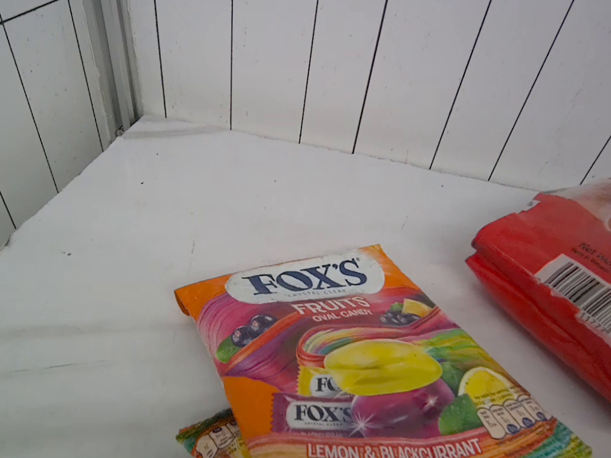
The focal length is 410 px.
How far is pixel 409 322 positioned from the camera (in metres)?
0.21

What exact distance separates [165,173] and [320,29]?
6.94 inches

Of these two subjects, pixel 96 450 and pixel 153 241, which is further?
pixel 153 241

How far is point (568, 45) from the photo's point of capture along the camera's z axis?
1.177 ft

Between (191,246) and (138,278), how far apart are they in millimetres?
44

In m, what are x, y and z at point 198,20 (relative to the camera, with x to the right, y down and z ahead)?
(-0.101, -0.176, 0.385)

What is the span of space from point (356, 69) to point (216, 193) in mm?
166

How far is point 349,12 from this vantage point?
1.212 feet

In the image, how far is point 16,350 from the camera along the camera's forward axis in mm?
193

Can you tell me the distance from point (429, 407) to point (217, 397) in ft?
0.32

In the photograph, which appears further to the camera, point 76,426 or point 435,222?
point 435,222

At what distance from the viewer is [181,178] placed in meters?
0.34

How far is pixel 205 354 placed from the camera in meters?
0.21

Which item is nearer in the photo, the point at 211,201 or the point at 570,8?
the point at 211,201

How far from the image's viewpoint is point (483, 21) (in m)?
0.36

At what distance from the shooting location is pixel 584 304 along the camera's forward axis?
0.23 m

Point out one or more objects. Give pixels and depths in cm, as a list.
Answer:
- orange candy bag [369,404]: 17.1 cm

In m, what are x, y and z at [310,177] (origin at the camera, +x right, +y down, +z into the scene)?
(0.002, -0.040, 0.367)
